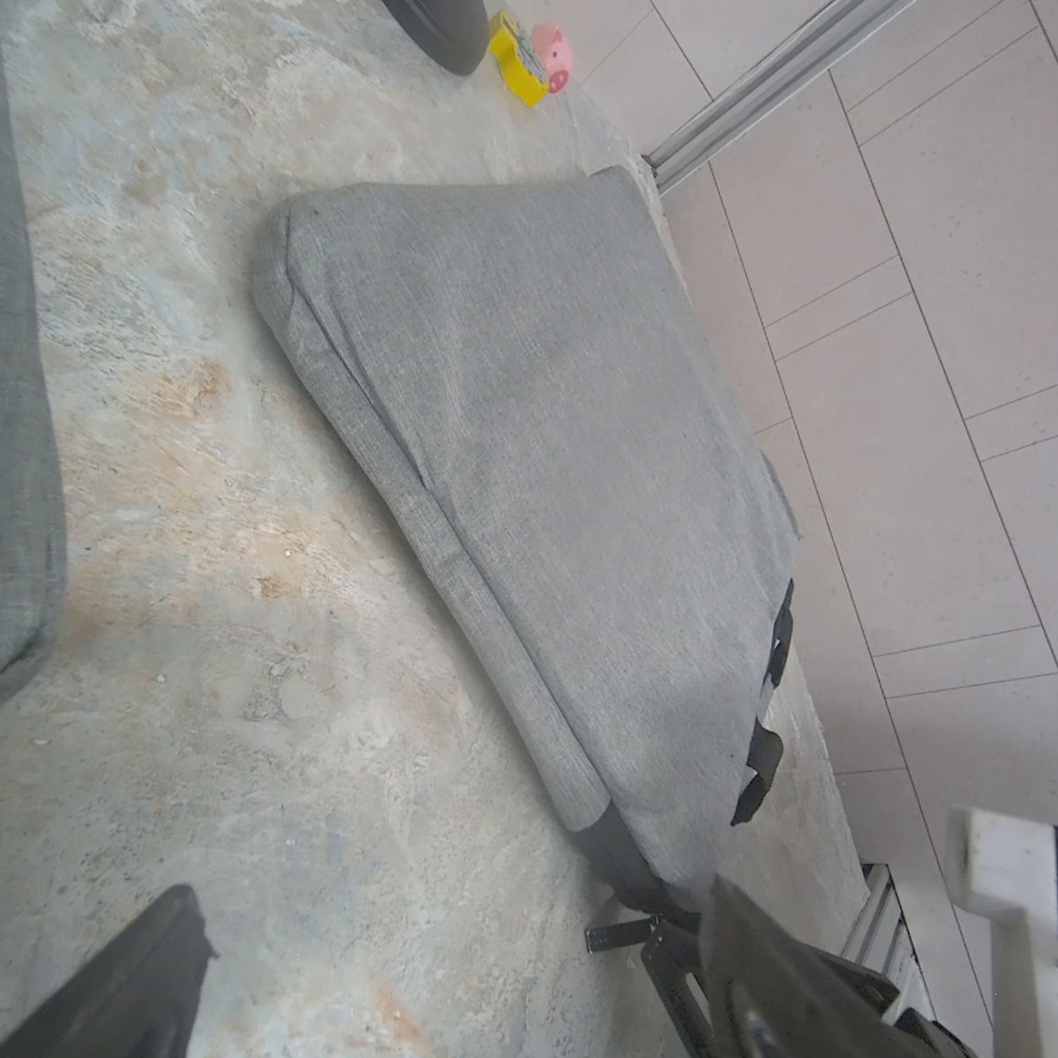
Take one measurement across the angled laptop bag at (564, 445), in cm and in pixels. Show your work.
Actual span: about 33.4 cm
Edge pixels: (411, 185), (767, 788)
Span in pixels = sqrt((767 - 411)^2 + (788 - 185)^2) = 700 px
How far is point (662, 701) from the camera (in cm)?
26.4
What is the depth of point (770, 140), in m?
0.632
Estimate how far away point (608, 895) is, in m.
0.247
